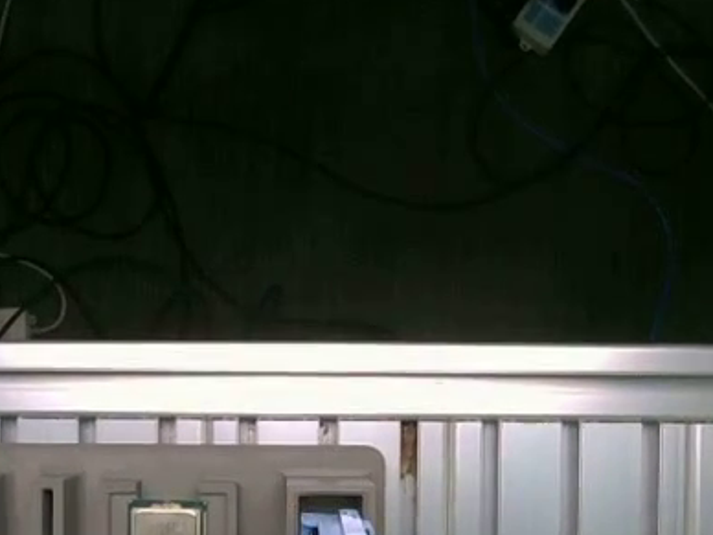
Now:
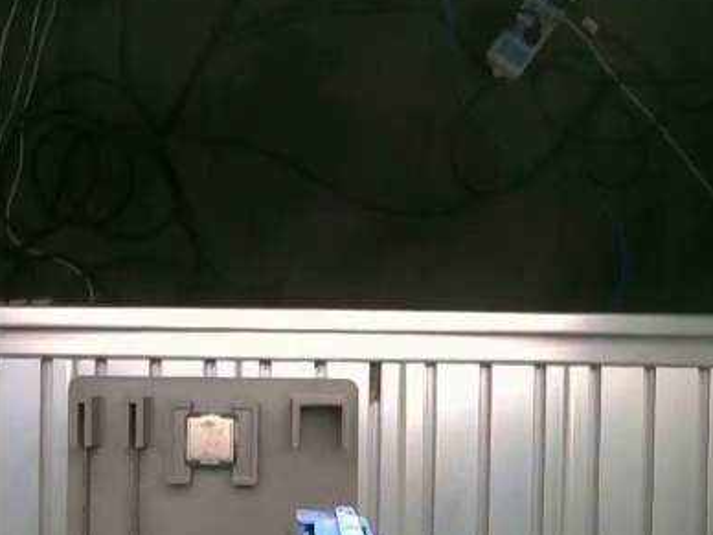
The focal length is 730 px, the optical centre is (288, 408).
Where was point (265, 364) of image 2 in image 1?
[248, 424]
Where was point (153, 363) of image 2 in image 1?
[84, 422]
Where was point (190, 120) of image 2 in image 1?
[173, 102]
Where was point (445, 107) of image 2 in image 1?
[465, 85]
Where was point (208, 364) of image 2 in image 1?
[164, 425]
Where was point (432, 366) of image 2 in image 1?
[492, 425]
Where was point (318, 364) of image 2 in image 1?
[325, 424]
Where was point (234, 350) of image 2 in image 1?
[201, 403]
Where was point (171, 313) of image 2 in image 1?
[110, 350]
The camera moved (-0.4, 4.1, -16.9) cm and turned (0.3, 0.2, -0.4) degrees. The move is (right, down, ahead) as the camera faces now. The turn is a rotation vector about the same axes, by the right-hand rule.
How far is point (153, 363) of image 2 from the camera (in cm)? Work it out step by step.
In image 1: (84, 422)
Lens distortion: small
Corrected for the turn = (84, 422) rotated by (-0.3, -0.2, 0.4) degrees = (81, 424)
Parallax in x = 81 - 153 = -72 px
Pixels from centre = 81 - 288 = -207 px
Depth = (focal length * move right - pixels from centre * move ahead) / parallax = (730 * (-0.4) - (-207) * (-16.9)) / (-72) = (-292 - 3498.3) / (-72) = -3790.3 / (-72) = 52.6 cm
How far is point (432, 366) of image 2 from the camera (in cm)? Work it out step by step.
In image 1: (492, 425)
Lens distortion: small
Corrected for the turn = (492, 425) rotated by (-0.3, -0.2, 0.4) degrees = (489, 430)
Parallax in y = 430 - 366 = 64 px
Pixels from centre = 430 - 408 = 22 px
Depth = (focal length * move down - pixels from centre * move ahead) / parallax = (730 * 4.1 - 22 * (-16.9)) / 64 = (2993 - (-371.8)) / 64 = 3364.8 / 64 = 52.6 cm
